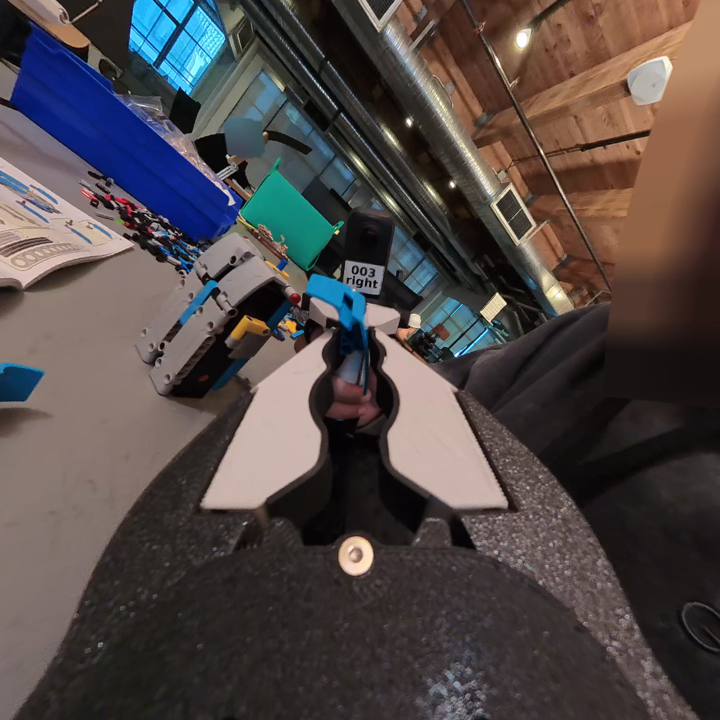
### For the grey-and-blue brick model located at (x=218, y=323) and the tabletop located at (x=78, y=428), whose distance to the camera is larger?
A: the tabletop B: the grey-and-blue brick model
B

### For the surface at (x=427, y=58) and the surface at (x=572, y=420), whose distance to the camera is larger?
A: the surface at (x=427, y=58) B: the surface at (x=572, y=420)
A

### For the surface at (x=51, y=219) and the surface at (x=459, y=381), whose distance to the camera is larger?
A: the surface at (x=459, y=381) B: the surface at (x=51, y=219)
A

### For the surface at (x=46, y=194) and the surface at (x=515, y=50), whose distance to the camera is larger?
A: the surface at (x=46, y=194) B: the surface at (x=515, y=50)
B

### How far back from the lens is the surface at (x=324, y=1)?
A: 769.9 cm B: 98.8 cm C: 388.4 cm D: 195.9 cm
C

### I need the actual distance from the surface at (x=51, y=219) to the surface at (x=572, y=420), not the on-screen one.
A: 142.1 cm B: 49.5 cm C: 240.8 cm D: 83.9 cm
B

